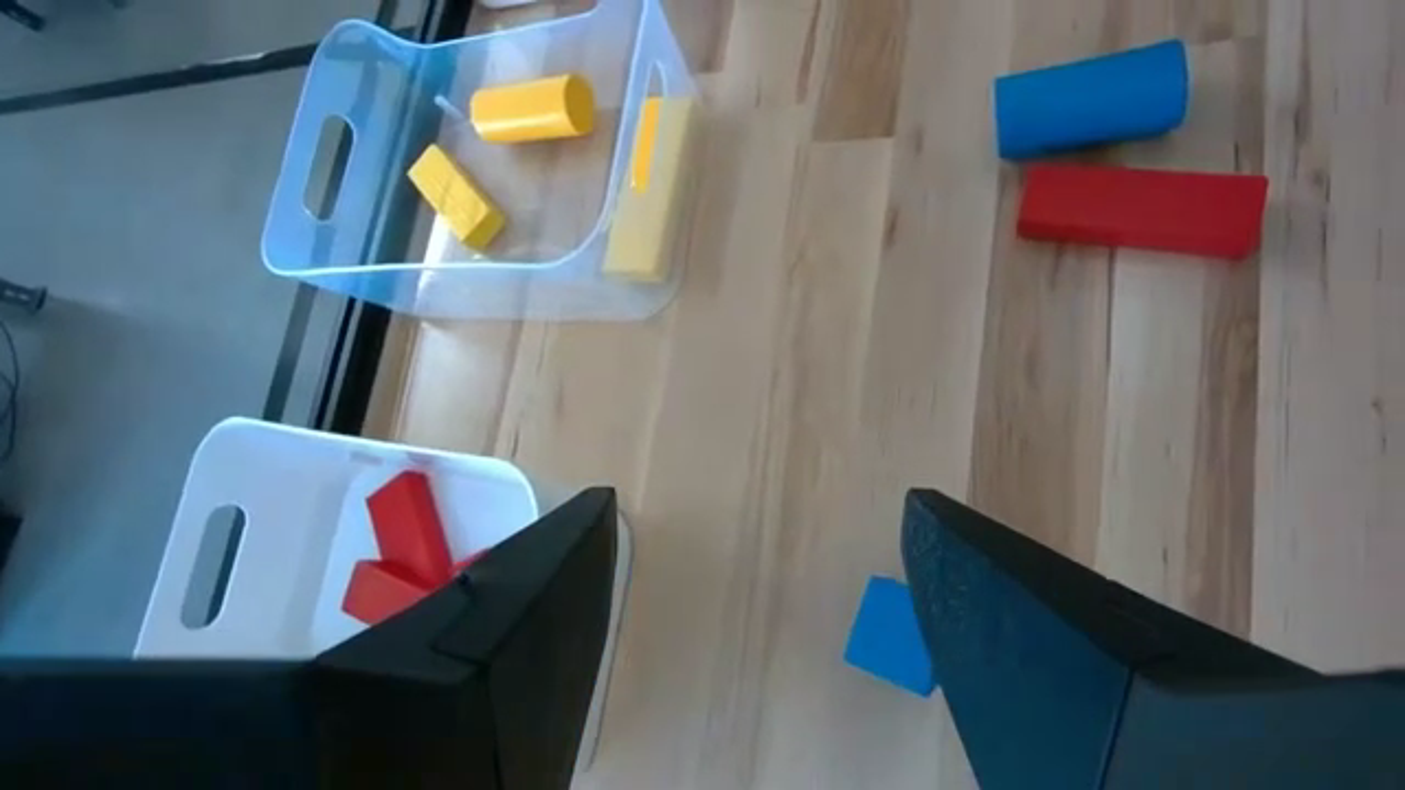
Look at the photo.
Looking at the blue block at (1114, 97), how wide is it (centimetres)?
2.9 centimetres.
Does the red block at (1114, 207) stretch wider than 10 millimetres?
Yes.
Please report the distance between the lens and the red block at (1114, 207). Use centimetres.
25.6 centimetres.
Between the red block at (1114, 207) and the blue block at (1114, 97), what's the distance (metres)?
0.039 metres.
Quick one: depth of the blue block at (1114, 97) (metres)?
0.254 metres.
